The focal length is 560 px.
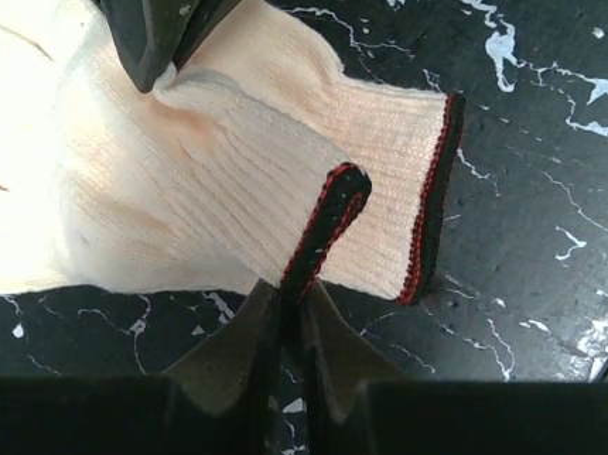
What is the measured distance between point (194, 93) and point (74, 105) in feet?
0.15

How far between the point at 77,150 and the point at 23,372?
0.348 feet

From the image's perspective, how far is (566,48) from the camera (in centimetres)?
18.2

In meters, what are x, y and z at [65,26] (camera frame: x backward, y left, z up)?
(-0.207, 0.091, 0.077)

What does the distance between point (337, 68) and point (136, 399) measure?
0.17 metres

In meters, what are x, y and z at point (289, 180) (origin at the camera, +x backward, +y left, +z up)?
(-0.170, 0.005, 0.015)

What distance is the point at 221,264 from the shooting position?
0.18 metres

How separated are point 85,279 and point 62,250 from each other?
0.044 ft

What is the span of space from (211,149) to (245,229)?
0.03 m

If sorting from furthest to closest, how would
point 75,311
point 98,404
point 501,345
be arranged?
point 75,311 > point 501,345 > point 98,404

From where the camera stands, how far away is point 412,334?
19.5 centimetres

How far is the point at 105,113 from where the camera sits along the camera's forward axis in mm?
188

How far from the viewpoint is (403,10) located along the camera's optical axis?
194 millimetres

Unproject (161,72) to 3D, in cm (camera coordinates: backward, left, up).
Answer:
(-15.5, 4.0, 4.4)

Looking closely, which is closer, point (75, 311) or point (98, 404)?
point (98, 404)

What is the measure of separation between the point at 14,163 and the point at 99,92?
54mm

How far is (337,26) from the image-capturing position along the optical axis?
199mm

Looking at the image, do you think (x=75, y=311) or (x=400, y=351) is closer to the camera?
(x=400, y=351)

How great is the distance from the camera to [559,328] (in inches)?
7.25

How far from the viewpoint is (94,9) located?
204mm

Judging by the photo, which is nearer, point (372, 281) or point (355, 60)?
point (372, 281)

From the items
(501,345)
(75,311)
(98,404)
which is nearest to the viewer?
(98,404)

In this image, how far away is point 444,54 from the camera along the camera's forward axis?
19.1 cm
